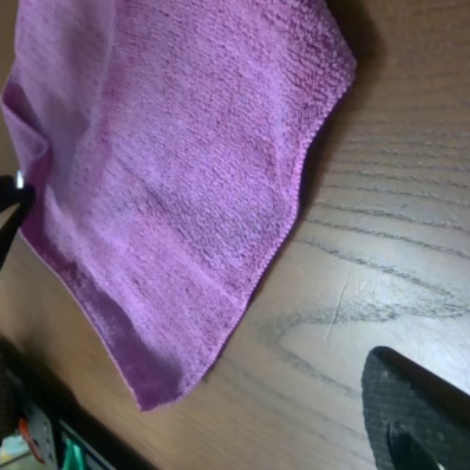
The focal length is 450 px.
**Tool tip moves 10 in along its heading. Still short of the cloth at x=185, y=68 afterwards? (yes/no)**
no

